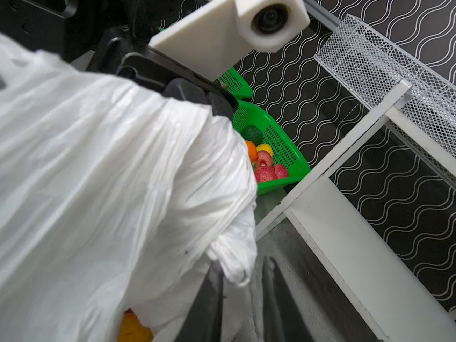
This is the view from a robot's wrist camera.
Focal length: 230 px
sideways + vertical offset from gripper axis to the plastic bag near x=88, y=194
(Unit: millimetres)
left: 43 millimetres, up: 44 millimetres

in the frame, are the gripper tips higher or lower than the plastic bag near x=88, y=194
lower

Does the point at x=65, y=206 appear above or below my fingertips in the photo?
above

